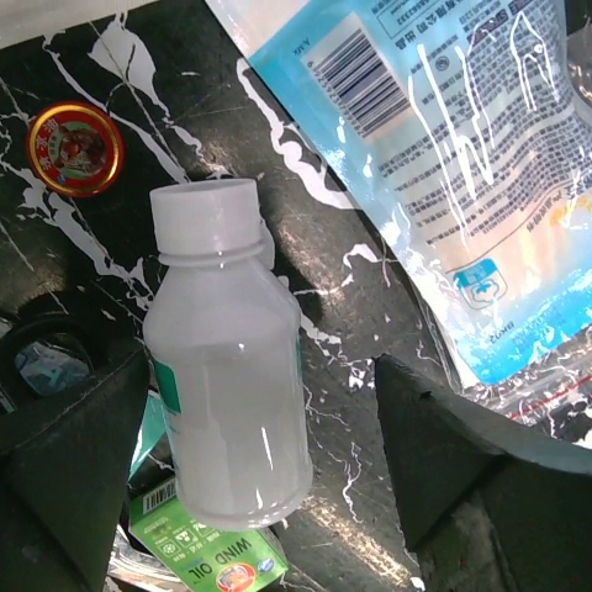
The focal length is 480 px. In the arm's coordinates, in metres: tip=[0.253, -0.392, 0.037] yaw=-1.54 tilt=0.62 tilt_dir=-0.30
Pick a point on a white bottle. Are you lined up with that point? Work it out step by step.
White bottle: pixel (222, 321)
Spot straight below the gripper: (258, 362)
Gap right in the picture ≈ -0.013 m
Gap up in the picture ≈ 0.020 m
Picture right, in the arm's axes = (cos(yaw), sin(yaw)) = (cos(-1.54), sin(-1.54)) = (0.031, -1.000)
Picture up, in the arm's axes = (-sin(yaw), cos(yaw)) = (1.000, 0.031)
Move = gap right · picture right + gap up · picture up = -0.013 · (0.031, -1.000) + 0.020 · (1.000, 0.031) = (0.020, 0.014) m
New position = tip + move = (0.253, -0.392) + (0.020, 0.014) = (0.273, -0.378) m
Distance to move = √(0.020² + 0.014²) = 0.024 m
Lined up (within 0.02 m)? 0.024 ≥ 0.02, so no
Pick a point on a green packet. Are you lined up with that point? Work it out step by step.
Green packet: pixel (211, 560)
Spot straight below the gripper: (258, 362)
Gap right in the picture ≈ -0.016 m
Gap up in the picture ≈ -0.084 m
Picture right, in the arm's axes = (cos(yaw), sin(yaw)) = (cos(-1.54), sin(-1.54)) = (0.031, -1.000)
Picture up, in the arm's axes = (-sin(yaw), cos(yaw)) = (1.000, 0.031)
Move = gap right · picture right + gap up · picture up = -0.016 · (0.031, -1.000) + (-0.084) · (1.000, 0.031) = (-0.084, 0.013) m
New position = tip + move = (0.253, -0.392) + (-0.084, 0.013) = (0.169, -0.379) m
Distance to move = √((-0.084)² + 0.013²) = 0.085 m
Lined up (within 0.02 m)? 0.085 ≥ 0.02, so no
